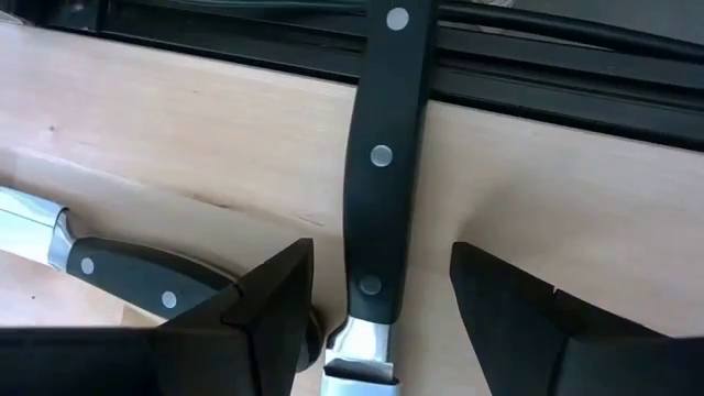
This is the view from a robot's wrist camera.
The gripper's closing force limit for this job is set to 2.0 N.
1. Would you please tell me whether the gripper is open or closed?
It is open.
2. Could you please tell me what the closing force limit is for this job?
2.0 N
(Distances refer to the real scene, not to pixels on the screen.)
3. Calculate the distance from the point at x=453, y=287 to the point at x=604, y=252. Tell me briefly.
About 3.9 cm.
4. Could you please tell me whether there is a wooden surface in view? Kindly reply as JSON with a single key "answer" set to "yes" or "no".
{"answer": "yes"}
5. Quick check: how far is the black-handled knife at x=374, y=165 from the point at x=367, y=228? Tell me briefly.
1.6 cm or so.
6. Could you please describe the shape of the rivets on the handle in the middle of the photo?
The rivets are round.
